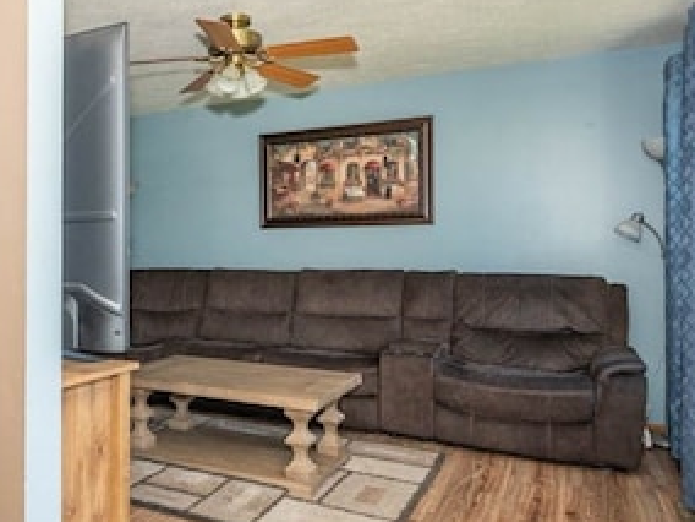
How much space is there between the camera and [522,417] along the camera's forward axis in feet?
12.3

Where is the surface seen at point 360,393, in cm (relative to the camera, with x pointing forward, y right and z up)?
(411, 3, -76)

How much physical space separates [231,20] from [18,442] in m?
1.88

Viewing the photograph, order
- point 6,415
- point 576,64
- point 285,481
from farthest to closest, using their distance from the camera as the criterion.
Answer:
point 576,64 → point 285,481 → point 6,415

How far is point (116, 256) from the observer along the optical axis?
156 centimetres

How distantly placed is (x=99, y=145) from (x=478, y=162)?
3.47 m

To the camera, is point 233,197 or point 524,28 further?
point 233,197

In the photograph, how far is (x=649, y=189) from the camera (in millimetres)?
4424

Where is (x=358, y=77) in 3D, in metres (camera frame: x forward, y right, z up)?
(4.68, 0.04, 1.27)

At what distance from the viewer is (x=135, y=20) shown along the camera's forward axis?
3.26 meters

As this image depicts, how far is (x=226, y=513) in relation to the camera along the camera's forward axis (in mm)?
2780

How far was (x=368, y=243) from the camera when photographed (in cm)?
502

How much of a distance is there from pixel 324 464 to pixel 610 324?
188 centimetres

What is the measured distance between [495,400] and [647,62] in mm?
2212

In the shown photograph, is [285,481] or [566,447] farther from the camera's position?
[566,447]

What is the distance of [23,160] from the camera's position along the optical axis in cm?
132

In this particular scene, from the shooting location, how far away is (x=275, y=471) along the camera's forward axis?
10.6ft

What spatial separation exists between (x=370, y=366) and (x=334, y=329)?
574 mm

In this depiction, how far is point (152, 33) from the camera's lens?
3.49m

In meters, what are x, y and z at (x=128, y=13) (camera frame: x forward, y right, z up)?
(3.14, -1.10, 1.25)

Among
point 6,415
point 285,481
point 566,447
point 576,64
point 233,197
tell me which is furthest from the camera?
point 233,197

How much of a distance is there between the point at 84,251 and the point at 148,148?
421cm

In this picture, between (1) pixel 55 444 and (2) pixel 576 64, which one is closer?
(1) pixel 55 444
